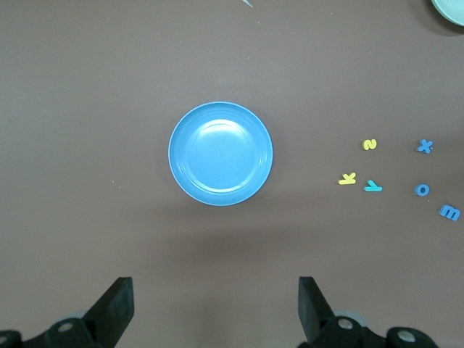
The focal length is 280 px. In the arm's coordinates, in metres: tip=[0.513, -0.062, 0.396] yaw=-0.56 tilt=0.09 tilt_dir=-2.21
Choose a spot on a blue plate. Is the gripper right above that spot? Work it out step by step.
Blue plate: pixel (220, 155)
Where the gripper would land: (230, 173)
Error right in the picture ≈ -0.020 m
Error up in the picture ≈ 0.035 m
Picture right, in the arm's axes = (cos(yaw), sin(yaw)) = (cos(-0.56), sin(-0.56)) = (0.847, -0.531)
Picture up, in the arm's axes = (-sin(yaw), cos(yaw)) = (0.531, 0.847)
Move = error right × picture right + error up × picture up = -0.020 × (0.847, -0.531) + 0.035 × (0.531, 0.847) = (0.002, 0.040) m
Target = tip + move = (0.513, -0.062) + (0.002, 0.040) = (0.515, -0.022) m
Length of the move = √(0.002² + 0.040²) = 0.040 m
Lined up (within 0.02 m)? 0.040 ≥ 0.02, so no
